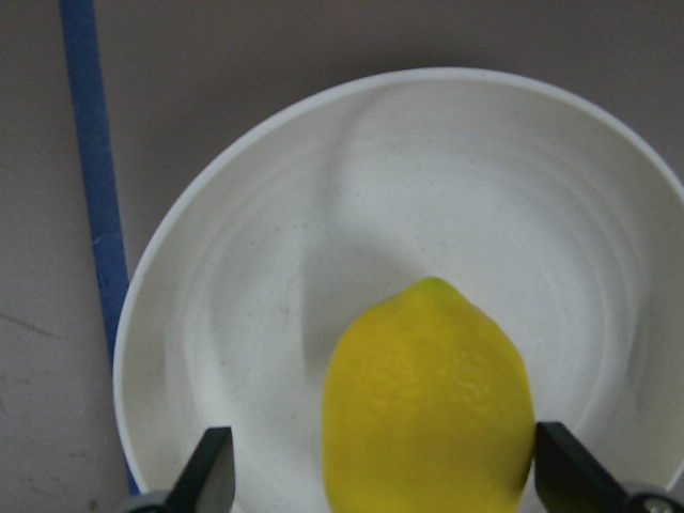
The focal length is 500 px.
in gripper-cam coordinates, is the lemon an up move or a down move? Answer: Needs to go up.
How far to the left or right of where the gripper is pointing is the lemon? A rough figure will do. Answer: Close to 9 mm to the right.
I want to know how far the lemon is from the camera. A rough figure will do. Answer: It's roughly 123 mm from the lens.
